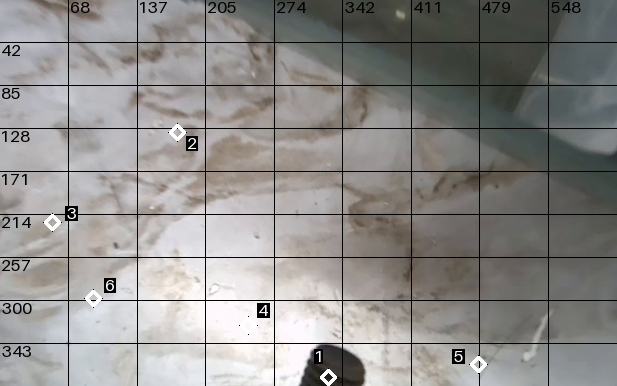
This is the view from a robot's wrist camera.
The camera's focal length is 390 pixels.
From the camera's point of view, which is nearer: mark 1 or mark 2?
mark 1
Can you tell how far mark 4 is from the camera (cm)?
14.2
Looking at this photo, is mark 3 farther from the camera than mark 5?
Yep
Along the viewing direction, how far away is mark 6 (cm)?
15.2
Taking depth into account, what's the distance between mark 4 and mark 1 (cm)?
6.7
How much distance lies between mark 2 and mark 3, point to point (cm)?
6.4
